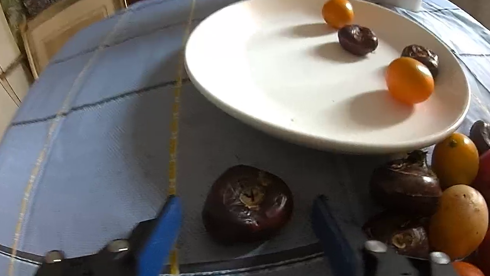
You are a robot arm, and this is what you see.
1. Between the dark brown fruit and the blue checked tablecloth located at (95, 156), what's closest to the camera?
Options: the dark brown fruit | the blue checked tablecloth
the dark brown fruit
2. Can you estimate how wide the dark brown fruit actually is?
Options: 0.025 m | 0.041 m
0.041 m
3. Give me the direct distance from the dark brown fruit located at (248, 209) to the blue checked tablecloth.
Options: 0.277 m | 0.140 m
0.140 m
